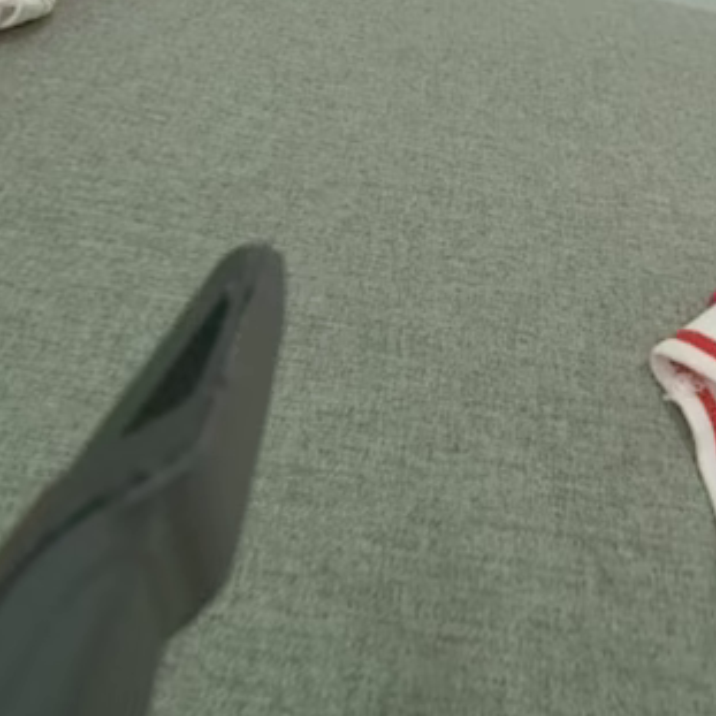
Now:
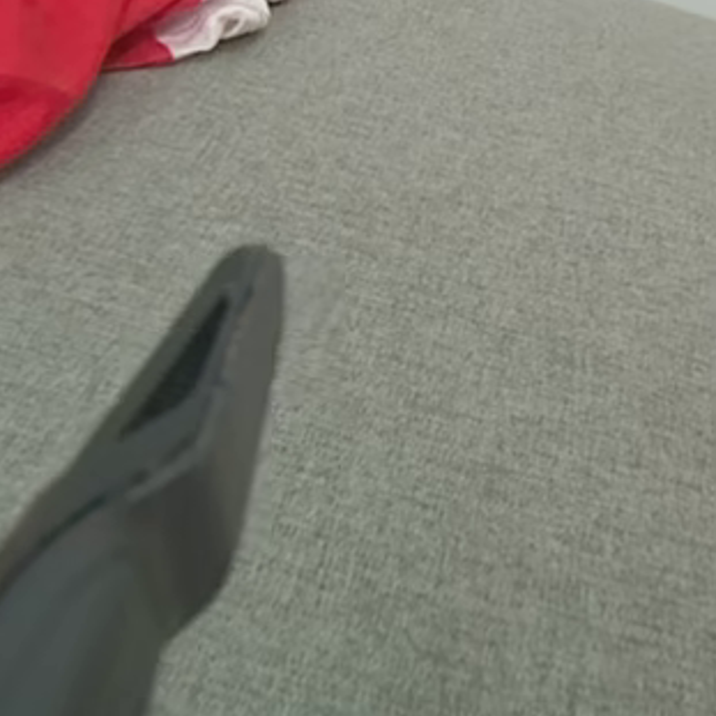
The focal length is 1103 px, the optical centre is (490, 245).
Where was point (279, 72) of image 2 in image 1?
[66, 60]
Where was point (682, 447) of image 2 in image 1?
[504, 425]
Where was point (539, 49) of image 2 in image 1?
[359, 17]
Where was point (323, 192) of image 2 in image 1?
[112, 185]
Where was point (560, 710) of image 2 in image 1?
out of view
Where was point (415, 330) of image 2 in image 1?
hidden
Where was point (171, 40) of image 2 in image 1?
out of view
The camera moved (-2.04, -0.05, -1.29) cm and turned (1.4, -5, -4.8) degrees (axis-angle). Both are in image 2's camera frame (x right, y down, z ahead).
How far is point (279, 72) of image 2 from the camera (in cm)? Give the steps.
Match in image 1: (66, 60)
Lens distortion: small
With the camera's turn undone = (66, 60) rotated by (-1.4, 5, 4.8) degrees = (190, 63)
Parallax in x = 190 − 279 = -89 px
Pixels from centre = 190 − 490 = -300 px
Depth = (focal length × move right − pixels from centre × move ahead) / parallax = (1103 × (-2.04) − (-300) × (-1.29)) / (-89) = (-2250.12 − 387) / (-89) = -2637.12 / (-89) = 29.6 cm
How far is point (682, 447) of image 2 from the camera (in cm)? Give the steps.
Match in image 1: (504, 425)
Lens distortion: small
With the camera's turn undone = (504, 425) rotated by (-1.4, 5, 4.8) degrees = (584, 458)
Parallax in x = 584 − 682 = -98 px
Pixels from centre = 584 − 490 = 94 px
Depth = (focal length × move right − pixels from centre × move ahead) / parallax = (1103 × (-2.04) − 94 × (-1.29)) / (-98) = (-2250.12 − (-121.26)) / (-98) = -2128.86 / (-98) = 21.7 cm
